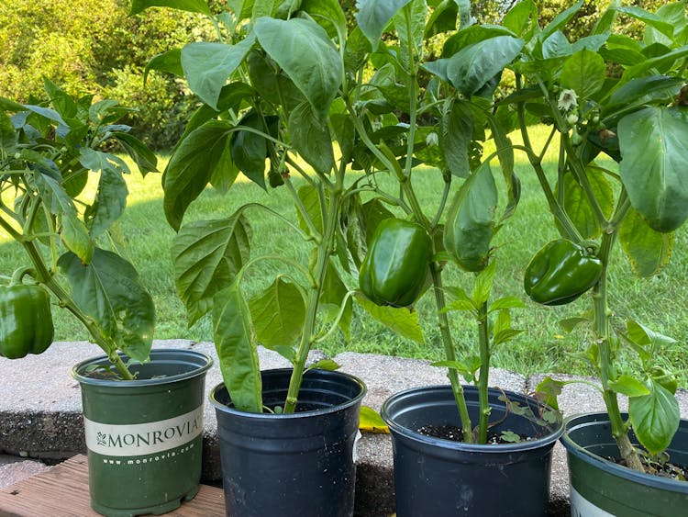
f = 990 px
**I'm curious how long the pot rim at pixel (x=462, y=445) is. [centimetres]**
18.4

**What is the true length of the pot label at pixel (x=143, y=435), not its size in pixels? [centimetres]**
14.5

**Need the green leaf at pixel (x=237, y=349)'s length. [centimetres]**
13.6

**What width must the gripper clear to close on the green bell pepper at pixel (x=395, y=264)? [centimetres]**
6.4

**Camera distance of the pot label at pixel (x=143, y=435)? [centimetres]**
123.3

